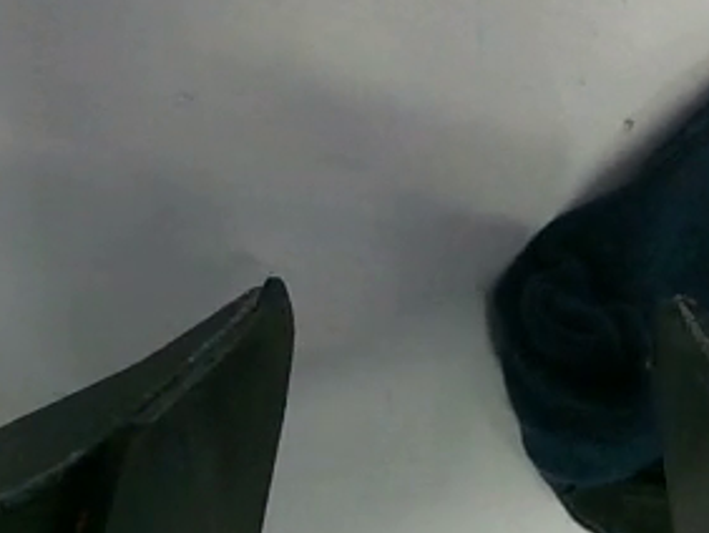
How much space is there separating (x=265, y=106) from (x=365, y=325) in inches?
1.83

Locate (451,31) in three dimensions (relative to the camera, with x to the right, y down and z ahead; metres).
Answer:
(0.016, -0.039, 0.161)

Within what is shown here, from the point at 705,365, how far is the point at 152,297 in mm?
86

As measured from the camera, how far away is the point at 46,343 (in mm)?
153

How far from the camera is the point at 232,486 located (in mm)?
123

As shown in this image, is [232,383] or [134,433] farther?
[232,383]

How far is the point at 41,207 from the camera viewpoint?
144mm

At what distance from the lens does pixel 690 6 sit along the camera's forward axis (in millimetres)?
182

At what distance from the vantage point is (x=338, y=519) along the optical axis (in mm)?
195

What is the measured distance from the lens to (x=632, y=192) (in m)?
0.19

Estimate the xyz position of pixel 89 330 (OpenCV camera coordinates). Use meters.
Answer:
(-0.039, 0.009, 0.155)

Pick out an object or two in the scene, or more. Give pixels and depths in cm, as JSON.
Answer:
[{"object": "small roll", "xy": [579, 318], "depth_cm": 18.3}]

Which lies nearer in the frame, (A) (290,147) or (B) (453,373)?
(A) (290,147)

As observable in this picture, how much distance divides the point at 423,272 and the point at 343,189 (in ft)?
0.08

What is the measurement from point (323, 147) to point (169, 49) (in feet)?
0.10

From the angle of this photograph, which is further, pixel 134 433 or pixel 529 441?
pixel 529 441

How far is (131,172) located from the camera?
0.484 ft

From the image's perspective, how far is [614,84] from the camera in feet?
0.60
